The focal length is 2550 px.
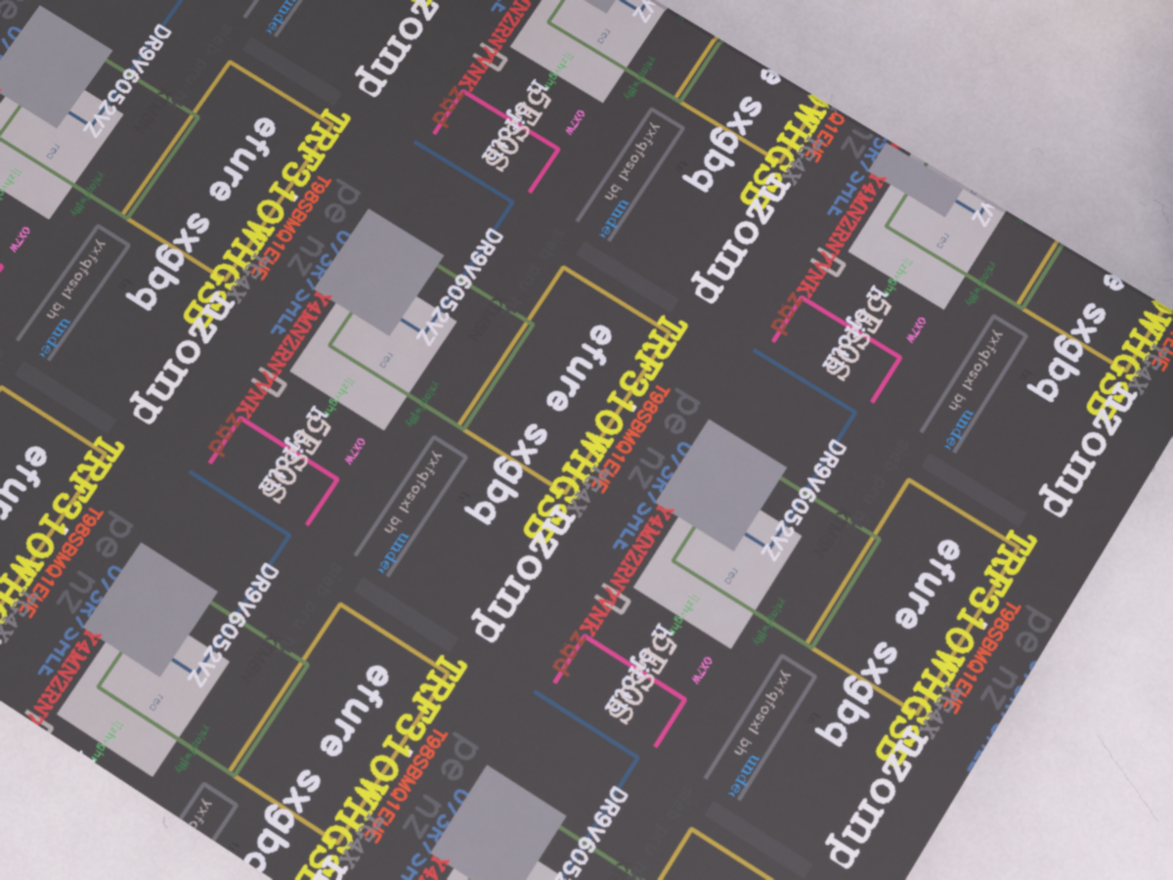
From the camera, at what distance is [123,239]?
1.383 ft

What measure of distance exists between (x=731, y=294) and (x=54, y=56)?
0.395 ft

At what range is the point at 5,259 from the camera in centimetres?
42.1

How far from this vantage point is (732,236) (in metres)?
0.422

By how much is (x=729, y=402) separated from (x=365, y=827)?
0.090m

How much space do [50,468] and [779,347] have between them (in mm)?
120

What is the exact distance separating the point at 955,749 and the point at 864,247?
83 millimetres

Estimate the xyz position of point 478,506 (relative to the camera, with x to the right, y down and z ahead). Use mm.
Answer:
(-17, 11, 413)

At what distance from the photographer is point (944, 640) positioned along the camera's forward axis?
1.339ft

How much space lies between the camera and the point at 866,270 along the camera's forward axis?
421 millimetres

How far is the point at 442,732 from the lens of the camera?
40.5 cm

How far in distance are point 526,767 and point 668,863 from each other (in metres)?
0.027

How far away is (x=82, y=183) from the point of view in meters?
0.424

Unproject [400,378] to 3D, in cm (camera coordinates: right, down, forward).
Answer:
(-3.0, -1.0, 41.7)

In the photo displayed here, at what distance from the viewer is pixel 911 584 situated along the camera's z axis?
41.0 cm

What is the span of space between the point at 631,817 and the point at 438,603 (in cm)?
4.6

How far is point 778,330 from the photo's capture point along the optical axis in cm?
41.9

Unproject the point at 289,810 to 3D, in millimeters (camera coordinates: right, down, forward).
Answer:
(-47, 58, 402)
